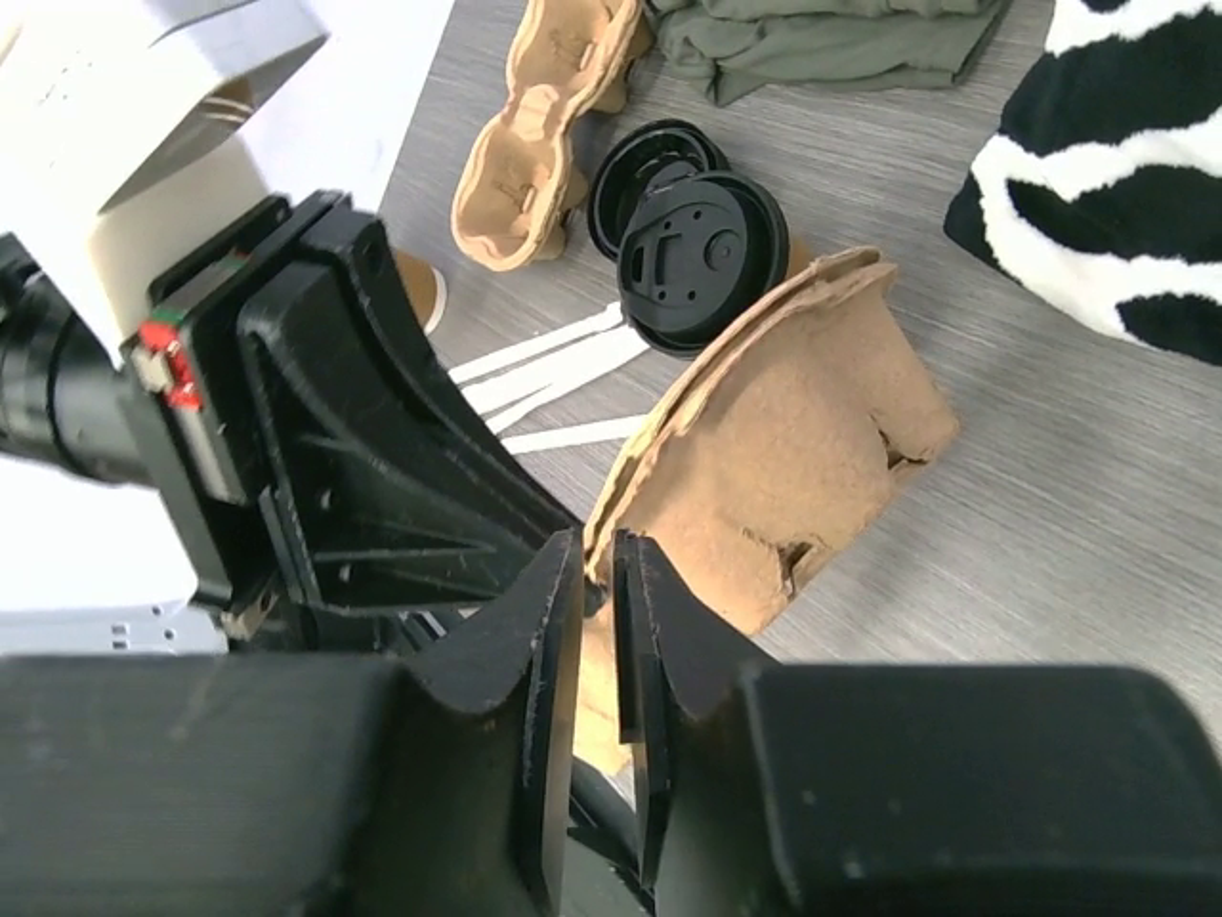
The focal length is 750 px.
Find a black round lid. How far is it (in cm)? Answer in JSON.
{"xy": [659, 153], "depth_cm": 45.5}
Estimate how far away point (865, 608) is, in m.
0.379
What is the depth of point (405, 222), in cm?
67.8
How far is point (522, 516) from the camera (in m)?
0.204
